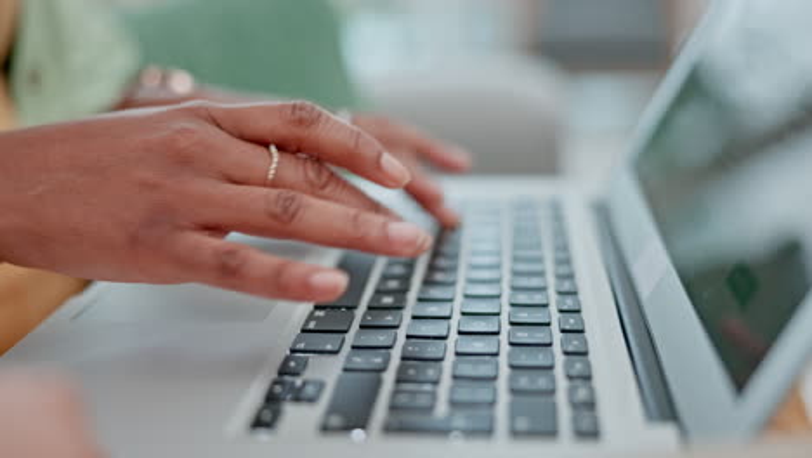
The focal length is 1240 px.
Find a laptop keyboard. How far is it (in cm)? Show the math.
Location: (453, 335)
Edges: (259, 408), (578, 300)
Apparent span = √((578 - 259)² + (408 - 300)²) = 337 px
Actual span ≈ 13.2 cm
Distance = focal length · actual span / apparent span = 1240 · 13.2 / 337 = 48.6 cm
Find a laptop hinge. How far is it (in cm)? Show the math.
Location: (635, 328)
Edges: (597, 205), (663, 420)
Apparent span = √((663 - 597)² + (420 - 205)²) = 225 px
Actual span ≈ 8.7 cm
Distance = focal length · actual span / apparent span = 1240 · 8.7 / 225 = 47.9 cm
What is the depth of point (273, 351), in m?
0.476
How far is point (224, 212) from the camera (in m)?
0.488
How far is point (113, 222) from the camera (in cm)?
48.3
